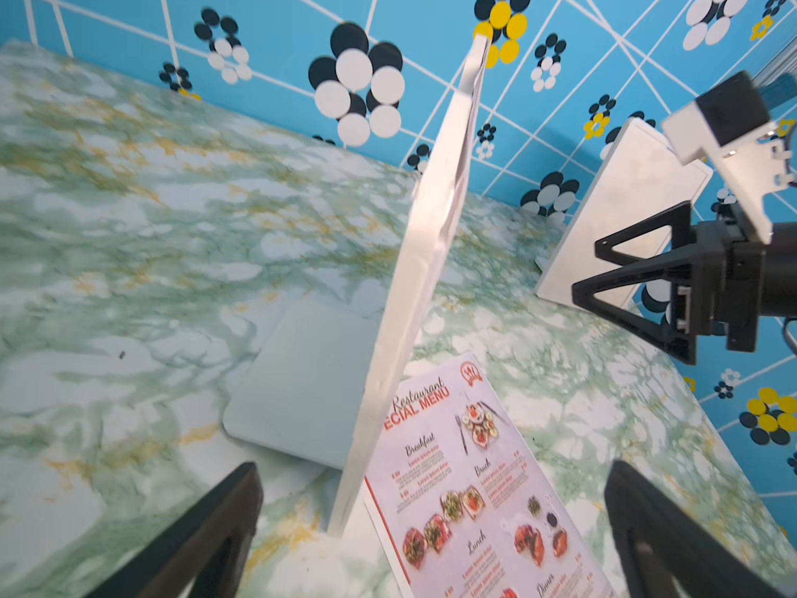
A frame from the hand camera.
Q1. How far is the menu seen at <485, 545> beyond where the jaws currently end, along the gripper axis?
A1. Around 5.3 in to go.

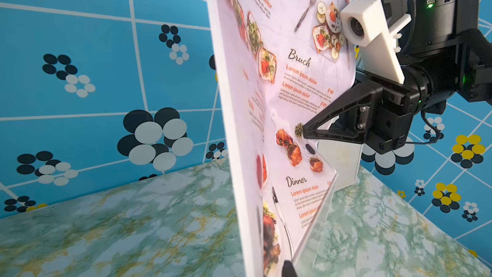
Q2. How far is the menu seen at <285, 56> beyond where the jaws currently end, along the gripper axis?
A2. Around 5.5 in to go.

